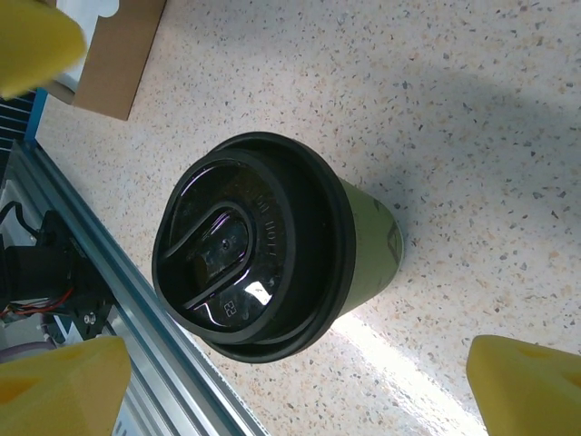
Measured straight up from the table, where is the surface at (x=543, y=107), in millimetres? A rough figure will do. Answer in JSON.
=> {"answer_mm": 0}
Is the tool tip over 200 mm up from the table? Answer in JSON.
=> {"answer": false}
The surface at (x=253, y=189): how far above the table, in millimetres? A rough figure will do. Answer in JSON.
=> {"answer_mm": 121}
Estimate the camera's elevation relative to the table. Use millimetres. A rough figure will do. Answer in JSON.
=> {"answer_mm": 212}
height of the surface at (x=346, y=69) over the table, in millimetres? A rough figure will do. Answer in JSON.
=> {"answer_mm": 0}
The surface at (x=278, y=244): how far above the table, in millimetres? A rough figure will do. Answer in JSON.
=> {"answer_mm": 121}
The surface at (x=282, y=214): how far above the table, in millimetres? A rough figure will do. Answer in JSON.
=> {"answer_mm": 121}
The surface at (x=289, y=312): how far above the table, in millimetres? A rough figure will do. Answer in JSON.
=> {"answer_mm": 117}
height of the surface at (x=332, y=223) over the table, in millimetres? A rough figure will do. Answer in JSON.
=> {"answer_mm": 107}
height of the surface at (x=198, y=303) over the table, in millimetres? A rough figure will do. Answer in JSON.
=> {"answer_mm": 122}
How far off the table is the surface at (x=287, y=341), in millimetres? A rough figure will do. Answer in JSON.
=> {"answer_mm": 111}
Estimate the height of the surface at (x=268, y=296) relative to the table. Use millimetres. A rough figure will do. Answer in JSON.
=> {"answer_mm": 121}
